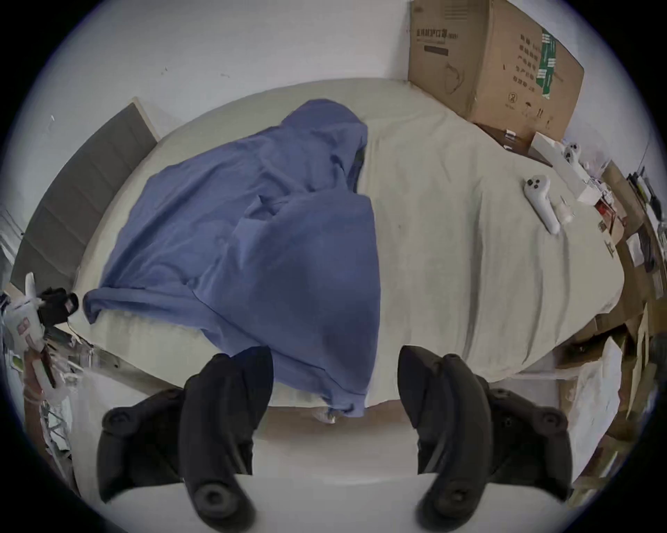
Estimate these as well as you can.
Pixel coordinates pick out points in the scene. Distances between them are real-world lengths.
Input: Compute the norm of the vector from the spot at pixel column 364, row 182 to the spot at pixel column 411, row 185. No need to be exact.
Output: 69 mm
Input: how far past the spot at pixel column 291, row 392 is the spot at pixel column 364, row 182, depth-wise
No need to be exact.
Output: 109 mm
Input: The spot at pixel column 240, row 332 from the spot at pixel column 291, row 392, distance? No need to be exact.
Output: 72 mm
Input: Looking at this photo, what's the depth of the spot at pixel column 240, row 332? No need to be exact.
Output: 165 mm
